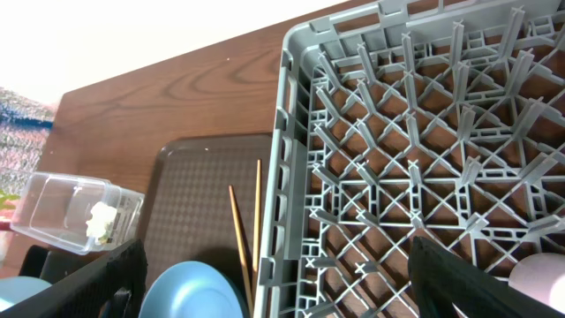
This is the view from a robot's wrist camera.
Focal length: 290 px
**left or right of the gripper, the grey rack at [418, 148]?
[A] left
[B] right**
[B]

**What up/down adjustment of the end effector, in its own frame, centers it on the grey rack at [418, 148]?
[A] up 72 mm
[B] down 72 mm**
[B]

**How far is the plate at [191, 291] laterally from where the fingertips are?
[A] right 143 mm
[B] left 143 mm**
[B]

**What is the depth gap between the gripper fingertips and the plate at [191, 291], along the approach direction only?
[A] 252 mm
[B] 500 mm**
[A]

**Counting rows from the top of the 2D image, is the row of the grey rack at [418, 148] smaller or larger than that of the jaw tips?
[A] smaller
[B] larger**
[A]

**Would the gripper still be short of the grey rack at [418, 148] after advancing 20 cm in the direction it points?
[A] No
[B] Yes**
[B]

